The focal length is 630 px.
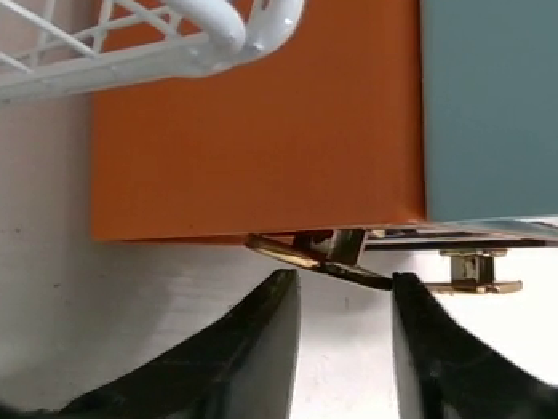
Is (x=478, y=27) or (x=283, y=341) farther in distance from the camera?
(x=283, y=341)

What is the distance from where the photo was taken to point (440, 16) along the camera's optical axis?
85 mm

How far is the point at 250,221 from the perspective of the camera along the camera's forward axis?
102 mm

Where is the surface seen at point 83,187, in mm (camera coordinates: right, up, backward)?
(-39, 4, -134)

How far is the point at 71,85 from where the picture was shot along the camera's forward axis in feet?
0.280

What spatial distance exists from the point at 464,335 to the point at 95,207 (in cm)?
7.5

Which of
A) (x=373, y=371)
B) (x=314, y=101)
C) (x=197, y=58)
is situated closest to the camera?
(x=197, y=58)

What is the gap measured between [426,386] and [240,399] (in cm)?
2.8

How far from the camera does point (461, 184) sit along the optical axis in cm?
8.1

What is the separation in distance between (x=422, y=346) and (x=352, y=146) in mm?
32

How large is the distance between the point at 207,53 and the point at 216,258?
3.87 inches

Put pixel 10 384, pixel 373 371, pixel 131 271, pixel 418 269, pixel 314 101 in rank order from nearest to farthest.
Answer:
pixel 314 101
pixel 10 384
pixel 131 271
pixel 373 371
pixel 418 269

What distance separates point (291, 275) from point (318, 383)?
0.060 metres

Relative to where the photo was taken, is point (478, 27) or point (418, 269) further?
point (418, 269)

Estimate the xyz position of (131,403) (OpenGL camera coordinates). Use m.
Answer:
(-0.017, -0.022, -0.075)

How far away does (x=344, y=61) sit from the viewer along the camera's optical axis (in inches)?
3.64

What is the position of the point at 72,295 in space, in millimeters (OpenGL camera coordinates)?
(-41, -17, -132)

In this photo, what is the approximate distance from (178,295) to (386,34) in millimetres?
89

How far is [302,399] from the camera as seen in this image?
0.623 feet

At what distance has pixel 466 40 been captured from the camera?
0.269 ft

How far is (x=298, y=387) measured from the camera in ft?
0.616

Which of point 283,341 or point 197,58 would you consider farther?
point 283,341

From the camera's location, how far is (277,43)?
0.236ft
